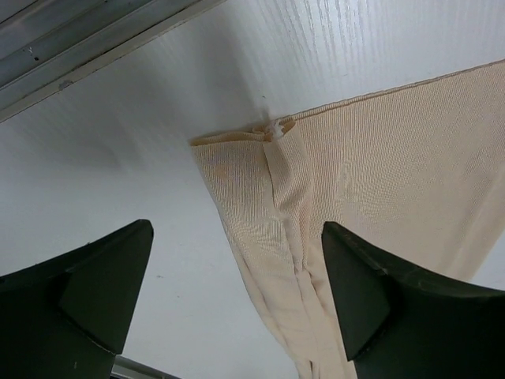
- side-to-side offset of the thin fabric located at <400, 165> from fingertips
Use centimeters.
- Approximately 10.5 cm to the right.
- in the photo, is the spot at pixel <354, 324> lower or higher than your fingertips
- In the photo, the spot at pixel <354, 324> appears lower than the fingertips.
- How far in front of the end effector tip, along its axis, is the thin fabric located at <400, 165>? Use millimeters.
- 60 mm ahead.
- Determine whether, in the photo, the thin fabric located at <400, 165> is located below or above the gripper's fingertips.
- In the photo, the thin fabric located at <400, 165> is above the gripper's fingertips.
